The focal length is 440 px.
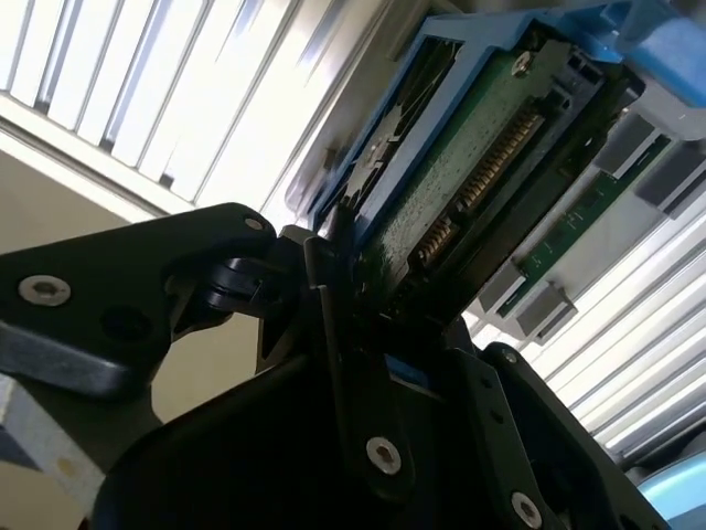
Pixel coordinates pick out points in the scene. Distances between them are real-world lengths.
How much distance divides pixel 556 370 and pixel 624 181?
0.169m

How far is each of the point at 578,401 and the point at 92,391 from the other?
388mm

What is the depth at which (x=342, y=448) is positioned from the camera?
0.201 ft

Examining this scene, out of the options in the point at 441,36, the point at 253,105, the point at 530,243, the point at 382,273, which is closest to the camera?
the point at 382,273

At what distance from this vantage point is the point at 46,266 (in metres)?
0.068

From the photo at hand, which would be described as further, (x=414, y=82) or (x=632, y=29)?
(x=414, y=82)

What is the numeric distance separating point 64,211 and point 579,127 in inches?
12.53

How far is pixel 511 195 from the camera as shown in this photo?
92 millimetres

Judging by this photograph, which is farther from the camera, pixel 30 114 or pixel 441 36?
pixel 30 114

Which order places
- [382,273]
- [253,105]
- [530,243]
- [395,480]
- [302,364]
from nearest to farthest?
[395,480] < [302,364] < [382,273] < [253,105] < [530,243]

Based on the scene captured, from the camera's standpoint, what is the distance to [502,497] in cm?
6.6

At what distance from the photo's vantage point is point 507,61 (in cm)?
9.9

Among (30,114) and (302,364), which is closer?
(302,364)

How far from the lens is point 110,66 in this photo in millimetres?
248

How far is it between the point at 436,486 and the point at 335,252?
0.064 meters

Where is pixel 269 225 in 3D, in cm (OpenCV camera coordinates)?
(-2.1, -1.1, 10.9)

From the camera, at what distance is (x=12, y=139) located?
268 mm

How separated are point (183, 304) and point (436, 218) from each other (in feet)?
0.192

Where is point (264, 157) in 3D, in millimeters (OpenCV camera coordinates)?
(-56, -70, 271)

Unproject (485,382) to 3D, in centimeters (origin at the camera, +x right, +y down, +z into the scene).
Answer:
(2.8, 2.4, 9.2)

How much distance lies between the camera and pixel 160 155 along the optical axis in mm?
272

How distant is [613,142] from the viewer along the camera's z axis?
252mm

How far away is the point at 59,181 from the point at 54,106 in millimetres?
48
